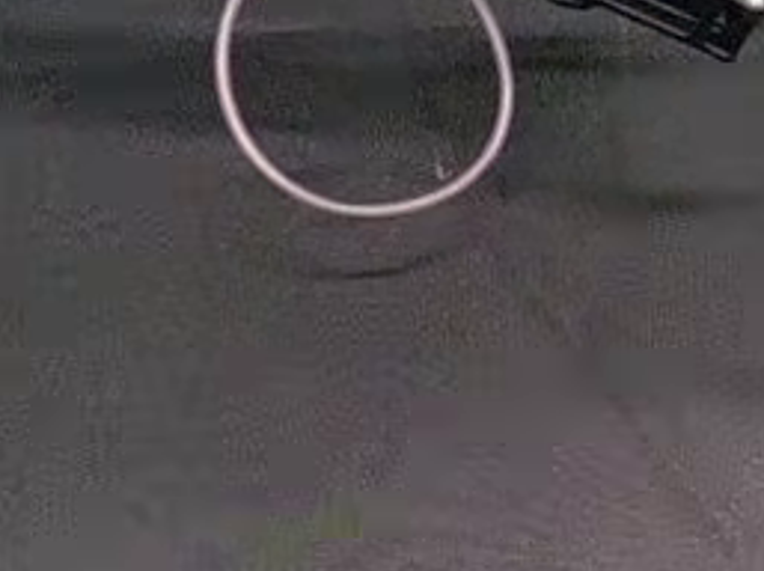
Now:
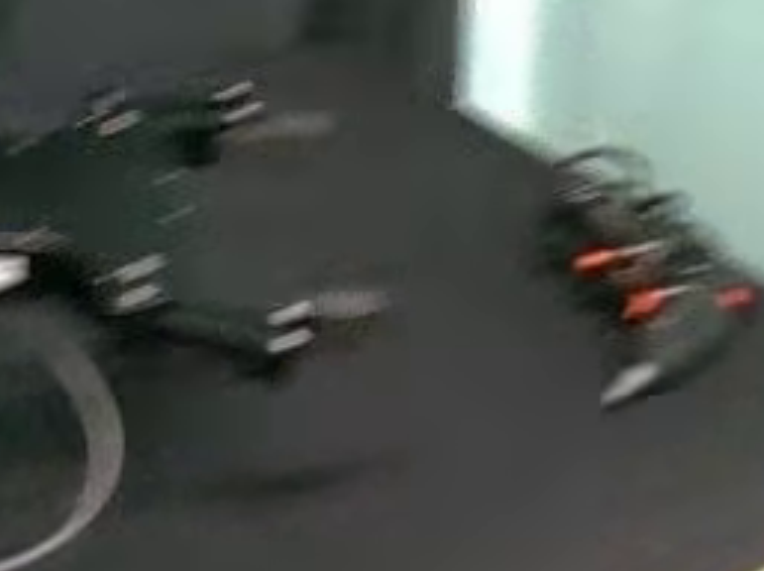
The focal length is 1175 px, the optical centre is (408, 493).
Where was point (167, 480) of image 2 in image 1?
[540, 176]
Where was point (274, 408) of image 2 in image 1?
[657, 125]
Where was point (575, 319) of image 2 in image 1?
out of view
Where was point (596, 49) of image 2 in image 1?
out of view
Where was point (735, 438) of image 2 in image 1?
out of view
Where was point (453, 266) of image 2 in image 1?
out of view
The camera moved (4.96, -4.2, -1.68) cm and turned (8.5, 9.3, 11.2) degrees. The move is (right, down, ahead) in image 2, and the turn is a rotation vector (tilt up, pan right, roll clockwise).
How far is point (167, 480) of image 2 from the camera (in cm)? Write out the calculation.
Same point in image 1: (540, 176)
Lens distortion: small
Without the rotation = (540, 176) rotated by (-8.5, -9.3, -11.2) degrees = (303, 356)
Disparity in x = 303 − 167 = 136 px
Pixels from centre = 303 − 408 = -105 px
Depth = (focal length × move right − pixels from centre × move ahead) ÷ disparity = (1175 × 4.96 − (-105) × (-1.68)) ÷ 136 = (5828 − 176.4) ÷ 136 = 5651.6 ÷ 136 = 41.6 cm
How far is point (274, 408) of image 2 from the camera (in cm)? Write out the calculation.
Same point in image 1: (657, 125)
Lens distortion: small
Without the rotation = (657, 125) rotated by (-8.5, -9.3, -11.2) degrees = (403, 292)
Disparity in x = 403 − 274 = 129 px
Pixels from centre = 403 − 408 = -5 px
Depth = (focal length × move right − pixels from centre × move ahead) ÷ disparity = (1175 × 4.96 − (-5) × (-1.68)) ÷ 129 = (5828 − 8.4) ÷ 129 = 5819.6 ÷ 129 = 45.1 cm
